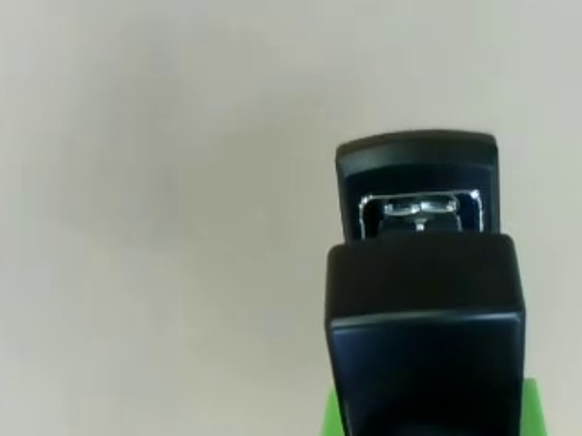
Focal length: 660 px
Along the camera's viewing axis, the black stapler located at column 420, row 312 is 8.9 cm out.
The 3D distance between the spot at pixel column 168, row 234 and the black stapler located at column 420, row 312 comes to 18.9 cm.
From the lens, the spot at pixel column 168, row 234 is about 26.5 cm away.
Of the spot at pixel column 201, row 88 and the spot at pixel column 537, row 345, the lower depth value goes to the spot at pixel column 201, row 88.
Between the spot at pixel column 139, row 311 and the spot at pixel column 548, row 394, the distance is 19.8 cm.
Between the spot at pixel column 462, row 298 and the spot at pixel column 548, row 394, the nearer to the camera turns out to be the spot at pixel column 462, row 298.
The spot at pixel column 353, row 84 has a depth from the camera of 23.8 cm.
